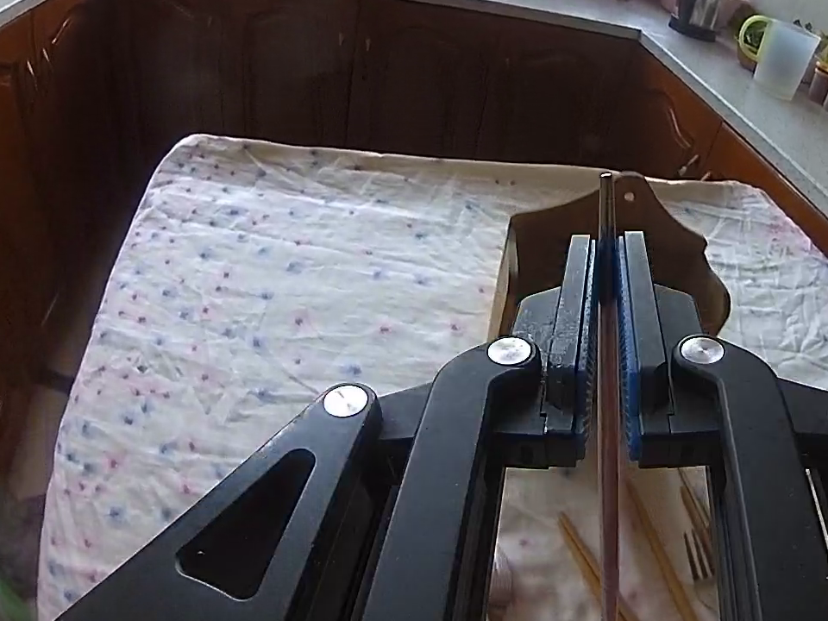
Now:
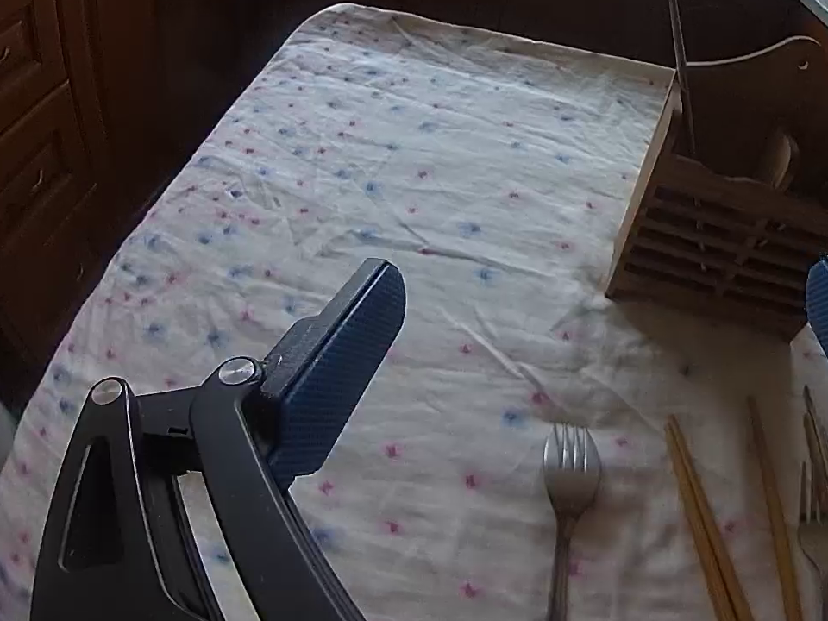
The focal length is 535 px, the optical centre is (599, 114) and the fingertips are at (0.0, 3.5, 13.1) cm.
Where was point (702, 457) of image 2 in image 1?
[595, 542]
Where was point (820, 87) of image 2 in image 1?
[647, 210]
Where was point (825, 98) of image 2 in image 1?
[652, 219]
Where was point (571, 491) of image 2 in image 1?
[491, 590]
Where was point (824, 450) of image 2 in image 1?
[702, 512]
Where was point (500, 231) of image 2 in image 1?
[379, 369]
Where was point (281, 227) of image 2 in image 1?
[189, 397]
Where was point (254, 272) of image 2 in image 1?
[180, 445]
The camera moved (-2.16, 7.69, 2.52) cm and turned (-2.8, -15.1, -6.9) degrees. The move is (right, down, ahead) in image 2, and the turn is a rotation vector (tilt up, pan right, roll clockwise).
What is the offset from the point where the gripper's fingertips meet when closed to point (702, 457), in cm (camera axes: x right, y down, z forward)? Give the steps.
In image 1: (595, 542)
Lens distortion: too large to triangulate
Estimated depth ~ 24.5 cm
Right of the camera ~ 5.6 cm
Down from the camera ~ 18.8 cm
From the fingertips = (right, down, depth) - fingertips = (5.6, 18.8, 24.5) - (0.0, 3.5, 13.1) = (5.6, 15.3, 11.4) cm
Between the fingers? no
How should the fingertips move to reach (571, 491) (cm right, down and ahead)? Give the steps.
In image 1: (491, 590)
Lens distortion: too large to triangulate
Estimated depth ~ 20.4 cm
Right of the camera ~ -1.3 cm
Down from the camera ~ 17.6 cm
From the fingertips = (right, down, depth) - fingertips = (-1.3, 17.6, 20.4) - (0.0, 3.5, 13.1) = (-1.3, 14.1, 7.3) cm
Between the fingers? no
